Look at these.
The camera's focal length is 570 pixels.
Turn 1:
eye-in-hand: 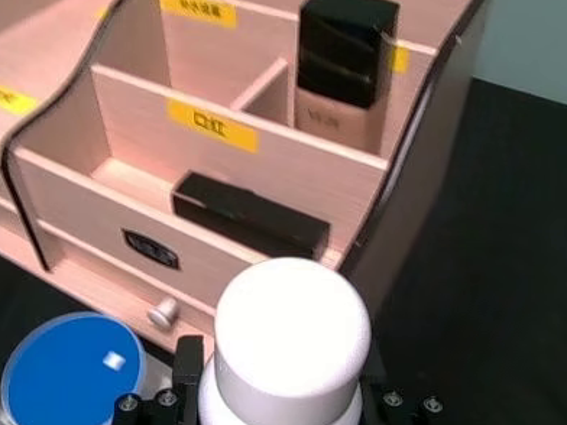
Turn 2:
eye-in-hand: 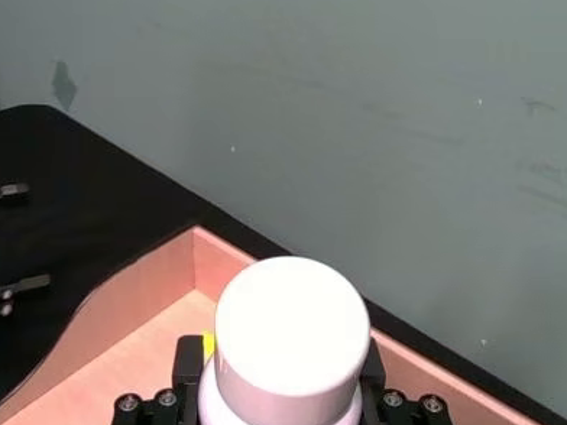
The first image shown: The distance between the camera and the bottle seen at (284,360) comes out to 11.8 cm.
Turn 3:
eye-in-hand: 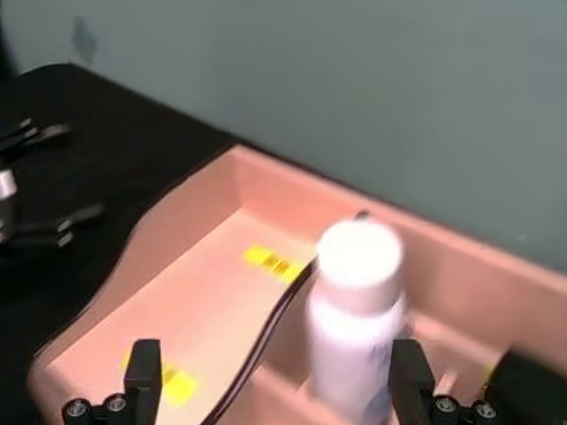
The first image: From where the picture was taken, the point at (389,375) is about 27.8 cm away.
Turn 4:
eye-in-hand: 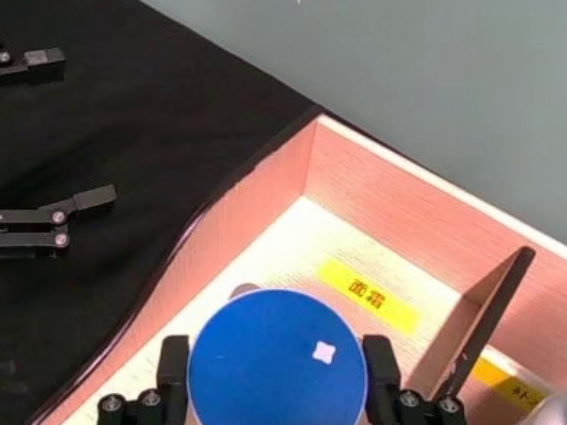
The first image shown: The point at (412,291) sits 31.2 cm from the camera.
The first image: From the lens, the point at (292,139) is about 24.0 cm away.
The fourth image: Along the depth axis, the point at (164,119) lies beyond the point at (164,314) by 21.8 cm.
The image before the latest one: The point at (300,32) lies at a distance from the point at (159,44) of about 22.4 cm.
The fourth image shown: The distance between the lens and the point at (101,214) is 25.4 cm.
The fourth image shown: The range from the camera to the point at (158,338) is 24.3 cm.
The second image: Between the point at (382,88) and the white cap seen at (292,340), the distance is 34.4 cm.
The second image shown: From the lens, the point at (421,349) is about 50.0 cm away.
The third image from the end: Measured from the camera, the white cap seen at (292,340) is 12.2 cm away.
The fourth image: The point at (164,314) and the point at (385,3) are 27.9 cm apart.
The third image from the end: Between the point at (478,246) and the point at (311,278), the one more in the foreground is the point at (311,278).
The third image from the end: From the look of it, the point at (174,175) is 68.2 cm from the camera.
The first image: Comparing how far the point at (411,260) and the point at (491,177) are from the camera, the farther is the point at (491,177).
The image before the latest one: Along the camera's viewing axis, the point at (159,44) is 66.7 cm out.
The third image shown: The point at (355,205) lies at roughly 34.6 cm from the camera.
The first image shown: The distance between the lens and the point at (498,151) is 39.5 cm.
